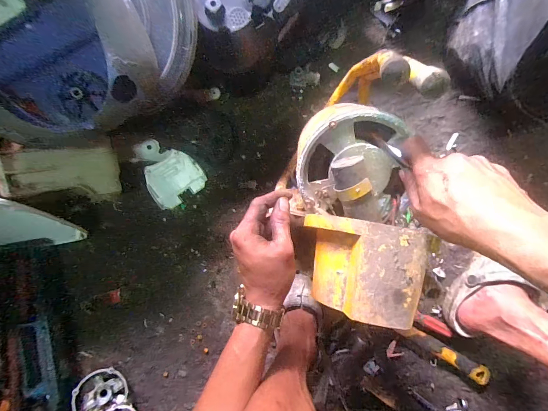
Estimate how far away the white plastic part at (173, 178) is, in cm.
60.2
